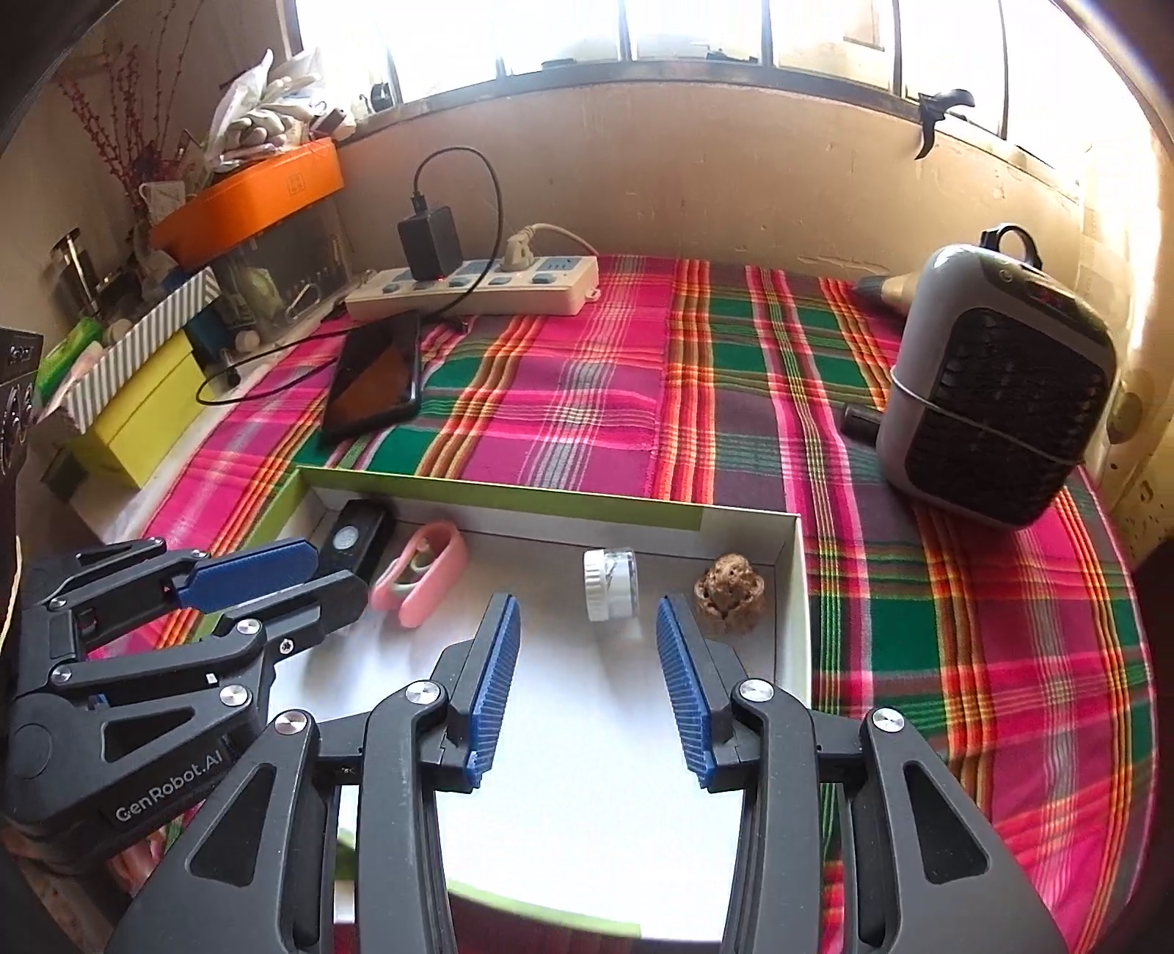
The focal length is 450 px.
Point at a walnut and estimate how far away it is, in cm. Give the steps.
Location: (731, 591)
Edges: (706, 624), (755, 571)
Apparent size = √((755 − 706)² + (624 − 571)²) = 72 px
Real size ≈ 2.5 cm
Distance from the camera = focal length × real size ÷ apparent size = 450 × 2.5 ÷ 72 = 15.6 cm
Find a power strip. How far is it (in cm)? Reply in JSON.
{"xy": [560, 282], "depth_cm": 33.0}
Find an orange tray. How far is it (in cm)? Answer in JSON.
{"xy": [271, 190], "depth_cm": 30.9}
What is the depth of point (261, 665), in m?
0.086
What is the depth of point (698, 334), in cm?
31.0
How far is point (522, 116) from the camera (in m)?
0.352
